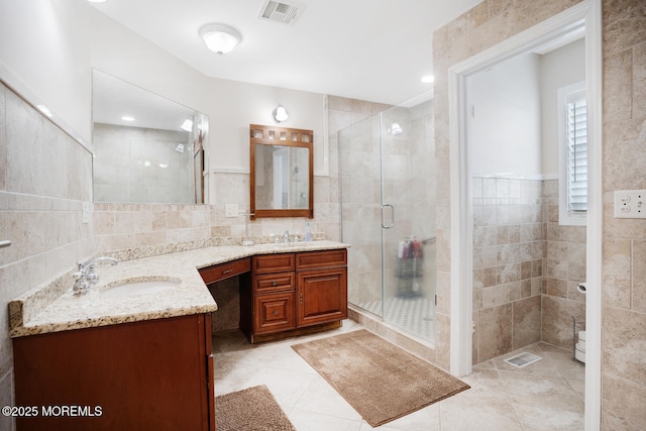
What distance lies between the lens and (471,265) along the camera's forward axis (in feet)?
7.03

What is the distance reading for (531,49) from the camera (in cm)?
178

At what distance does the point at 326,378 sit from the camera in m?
2.15

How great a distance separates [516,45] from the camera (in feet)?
5.83

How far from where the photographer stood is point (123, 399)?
102cm

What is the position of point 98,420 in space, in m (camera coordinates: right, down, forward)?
(-0.68, 0.62, 0.99)

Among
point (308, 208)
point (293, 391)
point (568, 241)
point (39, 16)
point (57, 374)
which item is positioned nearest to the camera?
point (57, 374)

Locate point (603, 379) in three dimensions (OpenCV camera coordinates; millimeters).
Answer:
(1223, 714, 1422)

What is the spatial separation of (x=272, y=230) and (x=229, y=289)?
683 mm

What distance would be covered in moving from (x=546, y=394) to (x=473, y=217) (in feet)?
3.79

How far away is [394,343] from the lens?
105 inches

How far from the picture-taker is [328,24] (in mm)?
2191

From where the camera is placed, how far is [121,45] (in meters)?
2.19

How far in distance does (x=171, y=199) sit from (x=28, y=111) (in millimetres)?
1561

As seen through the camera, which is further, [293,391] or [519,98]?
[519,98]

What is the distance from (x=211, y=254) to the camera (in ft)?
8.11

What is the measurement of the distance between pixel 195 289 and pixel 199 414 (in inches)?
19.0

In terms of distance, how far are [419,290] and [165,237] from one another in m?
2.23

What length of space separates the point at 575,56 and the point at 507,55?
1205 millimetres

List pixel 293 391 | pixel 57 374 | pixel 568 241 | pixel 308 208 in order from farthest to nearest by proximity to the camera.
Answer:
pixel 308 208 > pixel 568 241 > pixel 293 391 > pixel 57 374

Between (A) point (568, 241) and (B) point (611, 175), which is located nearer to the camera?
(B) point (611, 175)

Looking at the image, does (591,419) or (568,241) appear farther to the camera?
(568,241)

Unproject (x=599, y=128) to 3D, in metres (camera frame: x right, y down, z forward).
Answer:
(1.19, -0.37, 1.41)
